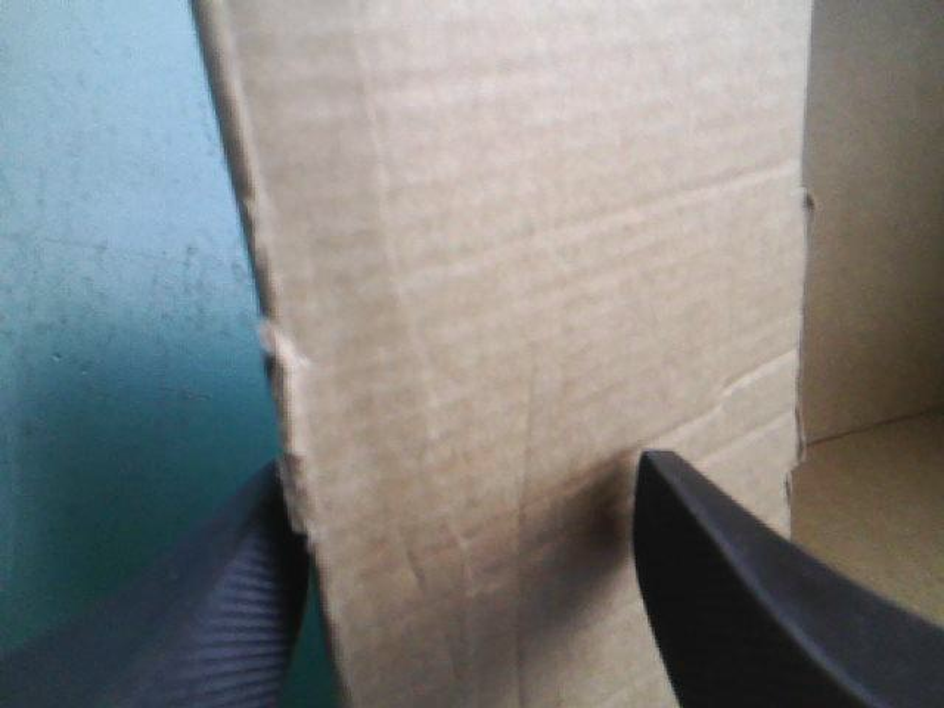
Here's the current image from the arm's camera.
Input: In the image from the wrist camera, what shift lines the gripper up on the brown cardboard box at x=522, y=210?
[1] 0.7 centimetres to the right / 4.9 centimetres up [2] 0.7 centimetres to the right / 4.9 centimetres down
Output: 1
